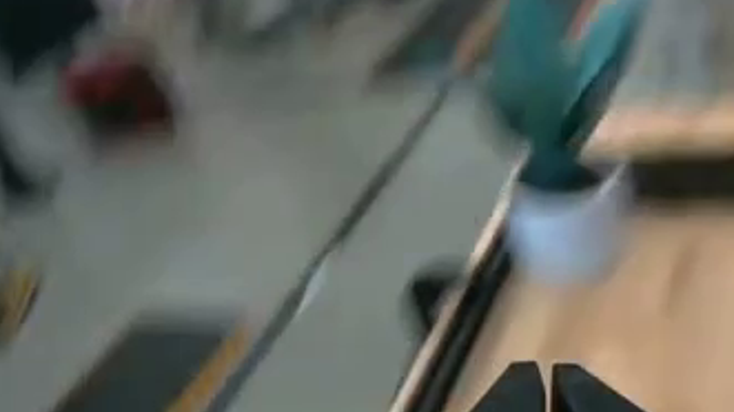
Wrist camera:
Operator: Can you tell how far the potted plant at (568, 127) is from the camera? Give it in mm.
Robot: Around 526 mm
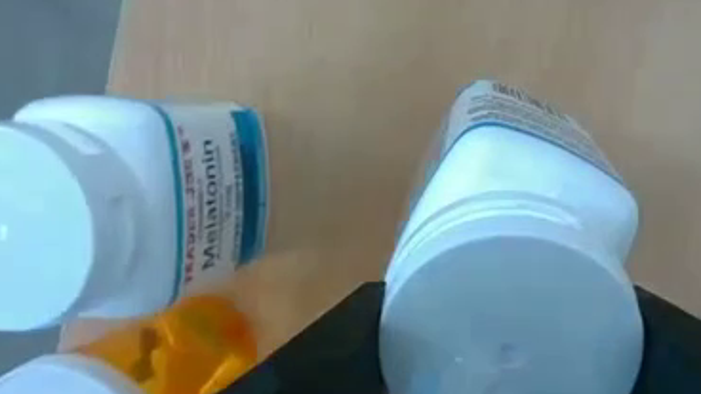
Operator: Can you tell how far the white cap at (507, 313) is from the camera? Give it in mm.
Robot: Around 83 mm
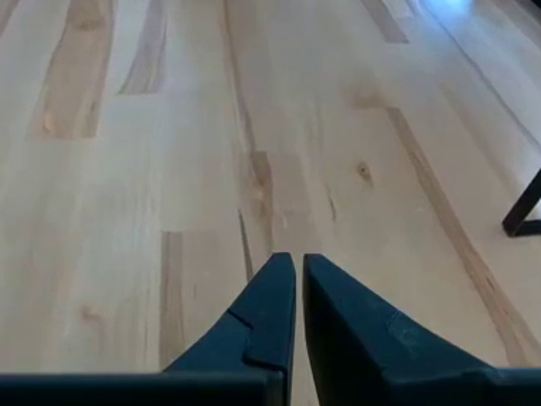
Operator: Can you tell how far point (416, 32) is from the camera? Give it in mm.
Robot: Around 440 mm
